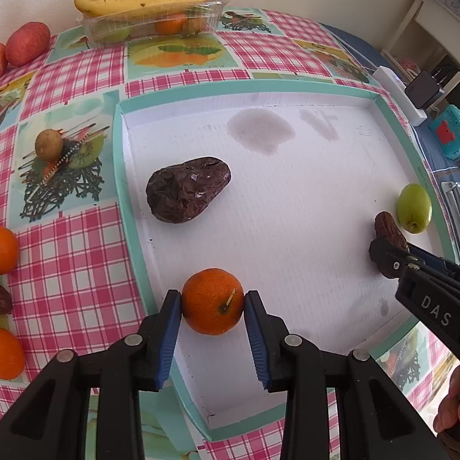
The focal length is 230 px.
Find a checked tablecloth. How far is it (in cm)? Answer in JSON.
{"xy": [74, 256], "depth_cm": 13.7}
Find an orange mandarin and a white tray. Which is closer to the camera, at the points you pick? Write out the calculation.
Orange mandarin: pixel (212, 301), depth ≈ 10.9 cm
White tray: pixel (281, 95), depth ≈ 17.3 cm
Compare the depths: 10.9 < 17.3
Closer: orange mandarin
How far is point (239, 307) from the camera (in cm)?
11.4
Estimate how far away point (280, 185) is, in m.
0.162
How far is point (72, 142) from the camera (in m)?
0.158
